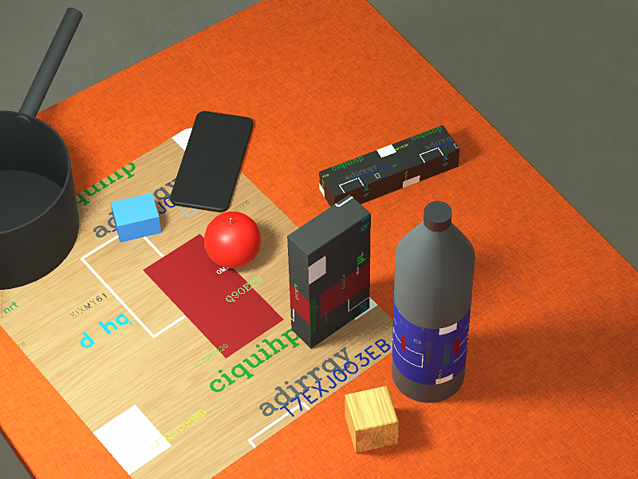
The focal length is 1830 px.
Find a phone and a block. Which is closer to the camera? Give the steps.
Phone: pixel (211, 161), depth ≈ 239.3 cm
Block: pixel (372, 419), depth ≈ 210.1 cm
Compare the depths: 210.1 < 239.3
Closer: block
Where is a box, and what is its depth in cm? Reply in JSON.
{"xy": [329, 271], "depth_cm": 212.8}
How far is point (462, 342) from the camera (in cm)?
210.1
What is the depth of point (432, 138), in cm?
237.4
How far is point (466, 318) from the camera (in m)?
2.073
